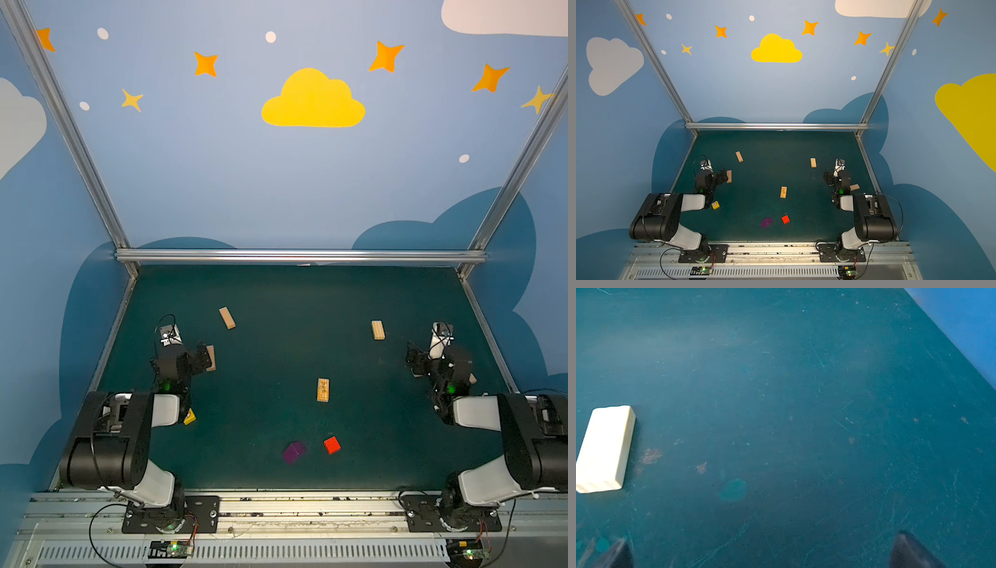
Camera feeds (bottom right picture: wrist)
In which direction and by how much should the end effector translate sideways to align with the pale plank @ <603, 451>?
[A] 10.0 cm to the left
[B] 10.0 cm to the right
-> A
How far is the pale plank @ <603, 451> in front of your fingers, counting only the direction they point?
[A] 15.0 cm
[B] 9.0 cm
-> B
